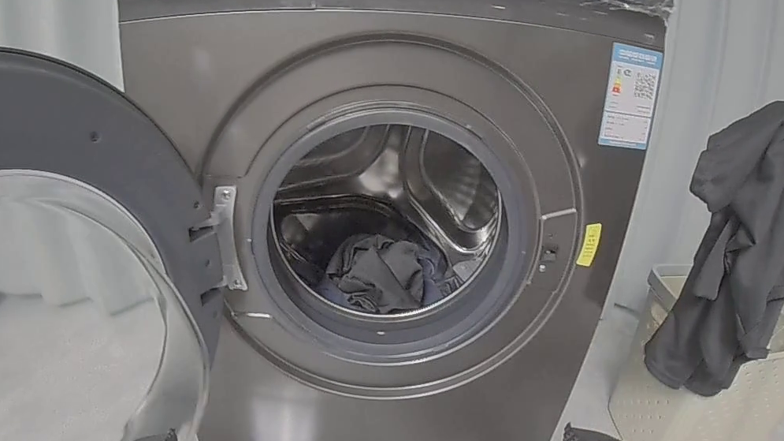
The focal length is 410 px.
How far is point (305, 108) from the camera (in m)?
0.41
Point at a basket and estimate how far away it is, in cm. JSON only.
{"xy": [696, 431], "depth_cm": 55.2}
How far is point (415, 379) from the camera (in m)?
0.54
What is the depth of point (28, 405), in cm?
71.3
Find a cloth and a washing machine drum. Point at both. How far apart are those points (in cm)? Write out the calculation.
Cloth: at (380, 276), depth ≈ 59.2 cm
Washing machine drum: at (8, 339), depth ≈ 89.1 cm
Difference in the image plane ≈ 103.1 cm
Depth difference = 89.1 - 59.2 = 29.9 cm
Straight-line distance = sqrt(difference in the image plane^2 + depth difference^2) = sqrt(103.1^2 + 29.9^2) = 107.3 cm
